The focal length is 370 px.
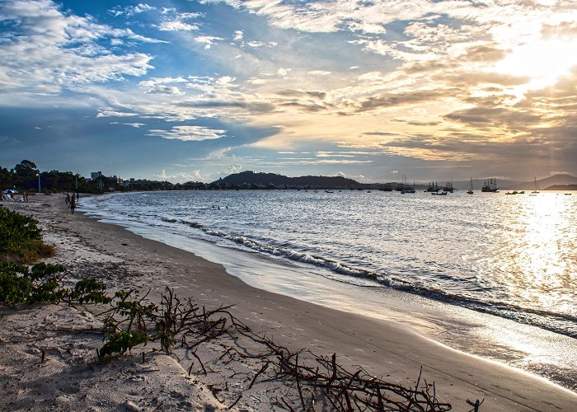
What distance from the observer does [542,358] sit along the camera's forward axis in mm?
6855

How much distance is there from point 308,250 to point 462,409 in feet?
53.7

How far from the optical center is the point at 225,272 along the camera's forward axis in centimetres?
1387

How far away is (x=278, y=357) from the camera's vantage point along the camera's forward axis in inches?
204

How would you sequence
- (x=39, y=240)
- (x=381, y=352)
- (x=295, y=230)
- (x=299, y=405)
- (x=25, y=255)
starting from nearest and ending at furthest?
1. (x=299, y=405)
2. (x=381, y=352)
3. (x=25, y=255)
4. (x=39, y=240)
5. (x=295, y=230)

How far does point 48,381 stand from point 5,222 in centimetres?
1143

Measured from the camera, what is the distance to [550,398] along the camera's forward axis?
5.26 m

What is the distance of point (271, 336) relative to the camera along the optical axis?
21.6 ft

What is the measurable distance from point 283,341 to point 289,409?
2361 millimetres

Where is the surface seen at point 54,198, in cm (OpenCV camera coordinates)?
(-4938, -148, 7812)

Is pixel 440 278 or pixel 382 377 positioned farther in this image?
pixel 440 278

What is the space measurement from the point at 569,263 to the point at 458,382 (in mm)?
17645

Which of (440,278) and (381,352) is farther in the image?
(440,278)

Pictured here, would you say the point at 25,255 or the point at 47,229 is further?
the point at 47,229

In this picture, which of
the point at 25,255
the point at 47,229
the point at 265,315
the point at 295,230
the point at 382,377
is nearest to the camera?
the point at 382,377

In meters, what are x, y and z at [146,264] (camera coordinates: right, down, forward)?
(-5.34, 2.18, 13.90)

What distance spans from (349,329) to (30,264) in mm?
9590

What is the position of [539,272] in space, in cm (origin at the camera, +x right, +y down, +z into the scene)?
(1079, 285, 1589)

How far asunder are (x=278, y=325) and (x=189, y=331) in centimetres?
207

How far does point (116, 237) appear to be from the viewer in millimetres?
21750

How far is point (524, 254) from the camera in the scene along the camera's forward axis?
70.2 ft

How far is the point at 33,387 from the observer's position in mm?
3951

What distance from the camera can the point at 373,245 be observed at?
23.3m
